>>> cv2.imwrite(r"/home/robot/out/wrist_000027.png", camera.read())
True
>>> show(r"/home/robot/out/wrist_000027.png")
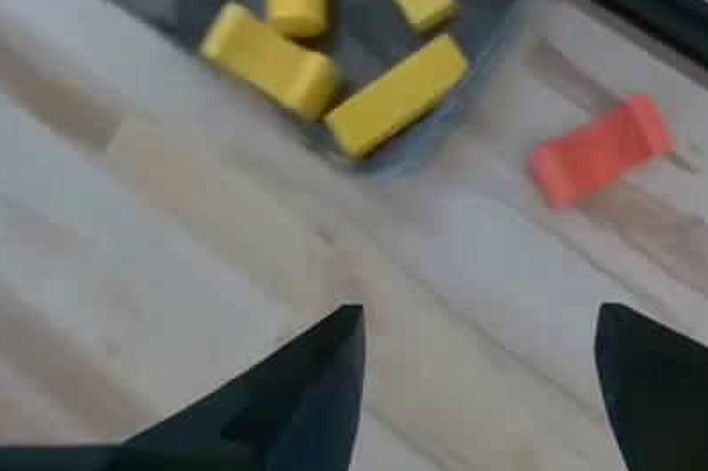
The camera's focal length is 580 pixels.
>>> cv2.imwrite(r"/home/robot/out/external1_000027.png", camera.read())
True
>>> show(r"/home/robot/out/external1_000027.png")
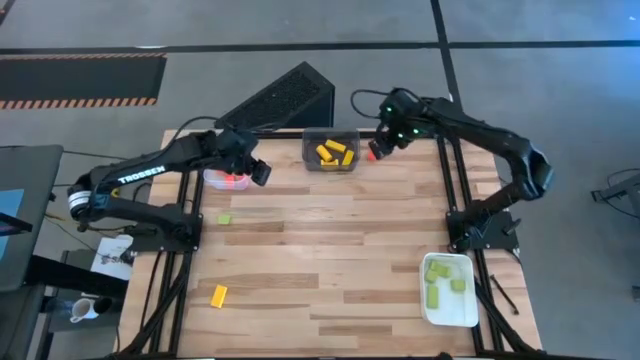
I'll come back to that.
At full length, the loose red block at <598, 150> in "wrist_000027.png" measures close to 6.3 cm.
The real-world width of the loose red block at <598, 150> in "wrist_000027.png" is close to 3.0 cm.
